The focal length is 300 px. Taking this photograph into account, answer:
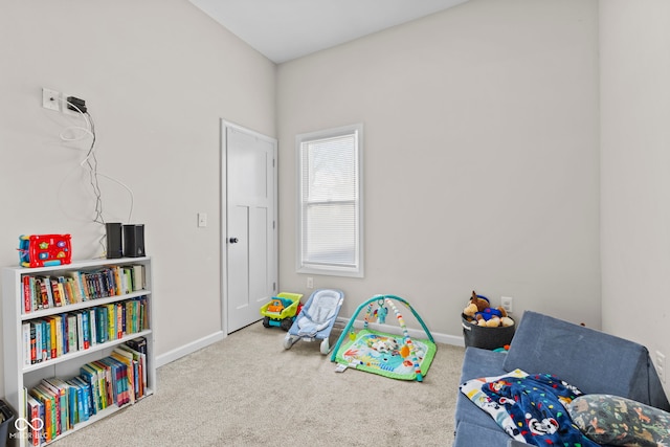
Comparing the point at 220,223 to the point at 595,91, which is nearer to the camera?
the point at 595,91

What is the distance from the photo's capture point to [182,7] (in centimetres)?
260

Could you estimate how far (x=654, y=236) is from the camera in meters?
1.49

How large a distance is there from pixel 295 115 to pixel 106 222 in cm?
222

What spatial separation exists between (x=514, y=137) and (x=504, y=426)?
85.5 inches

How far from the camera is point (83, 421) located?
5.57ft

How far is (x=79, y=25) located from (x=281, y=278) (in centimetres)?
278

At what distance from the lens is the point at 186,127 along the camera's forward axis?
2.63 metres

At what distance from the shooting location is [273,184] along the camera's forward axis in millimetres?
3596

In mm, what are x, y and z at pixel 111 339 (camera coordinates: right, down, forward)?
(-1368, 711, 1861)

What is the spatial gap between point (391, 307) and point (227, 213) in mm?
1801

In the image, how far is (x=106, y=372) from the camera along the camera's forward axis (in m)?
1.83

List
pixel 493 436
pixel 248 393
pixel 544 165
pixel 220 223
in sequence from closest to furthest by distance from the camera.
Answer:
pixel 493 436 → pixel 248 393 → pixel 544 165 → pixel 220 223

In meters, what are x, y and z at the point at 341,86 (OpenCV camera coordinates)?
(0.07, -1.47, 3.27)

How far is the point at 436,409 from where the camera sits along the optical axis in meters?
1.84

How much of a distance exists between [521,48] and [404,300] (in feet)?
7.58

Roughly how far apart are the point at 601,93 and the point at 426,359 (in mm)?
2372

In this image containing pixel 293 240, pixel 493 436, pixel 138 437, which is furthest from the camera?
pixel 293 240

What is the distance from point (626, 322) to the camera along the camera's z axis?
183 cm

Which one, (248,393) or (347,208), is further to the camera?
(347,208)

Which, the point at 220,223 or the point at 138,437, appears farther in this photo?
the point at 220,223

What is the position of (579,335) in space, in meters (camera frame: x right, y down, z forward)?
(1.21, 0.55, 1.50)

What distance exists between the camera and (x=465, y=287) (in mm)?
2715
